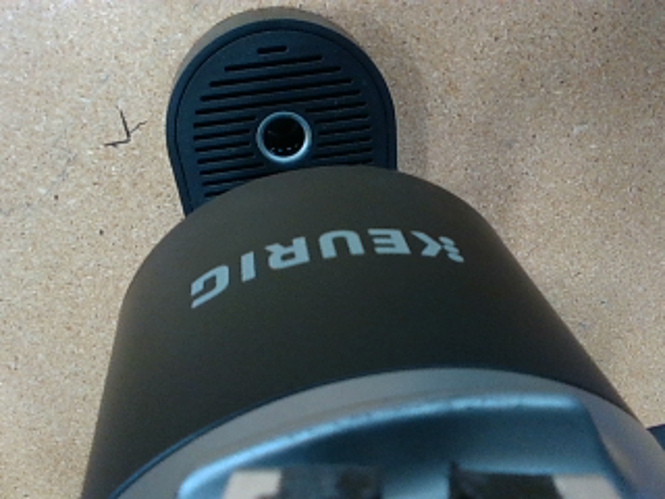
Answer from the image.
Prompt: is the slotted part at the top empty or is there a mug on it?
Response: empty, no mug on it

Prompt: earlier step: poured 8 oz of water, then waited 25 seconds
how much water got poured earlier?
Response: 8 oz

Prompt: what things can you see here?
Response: a keurig coffee maker with its drip tray, on a speckled tan surface

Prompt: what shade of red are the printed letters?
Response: the letters aren't red, they're light grey.

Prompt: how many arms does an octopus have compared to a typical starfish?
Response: an octopus has eight arms, while a typical starfish has five.

Prompt: Which one's nearer, the point at (416, 410) or the point at (508, 55)? Return JSON.
Response: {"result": "point at (416, 410)"}

Prompt: From the viewpoint of this shot, is the point near (395, 448) under 4 cm away? Return JSON.
Response: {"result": false}

Prompt: What's the depth of the point at (308, 115) in this frame, in cm? Return JSON.
Response: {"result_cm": 32.6}

